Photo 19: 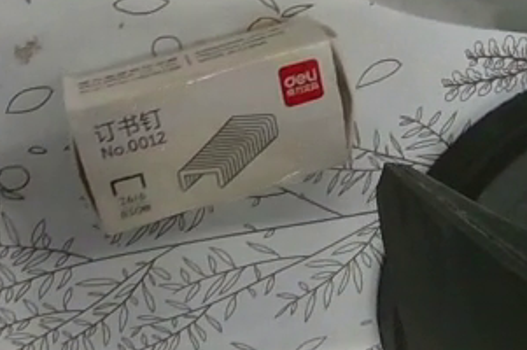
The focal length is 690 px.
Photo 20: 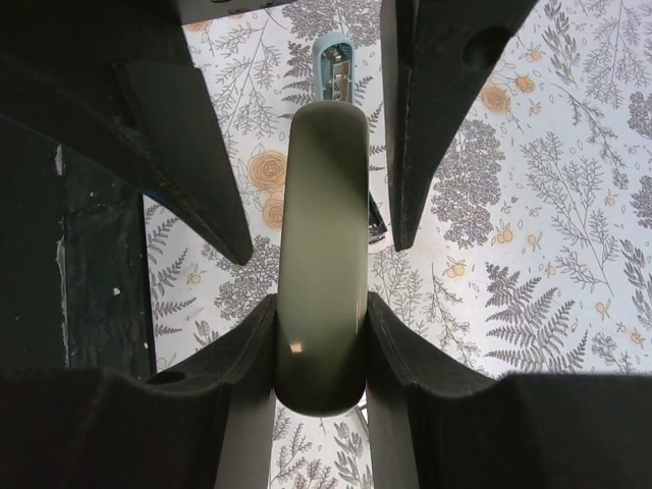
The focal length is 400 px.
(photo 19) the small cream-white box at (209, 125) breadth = 34 mm
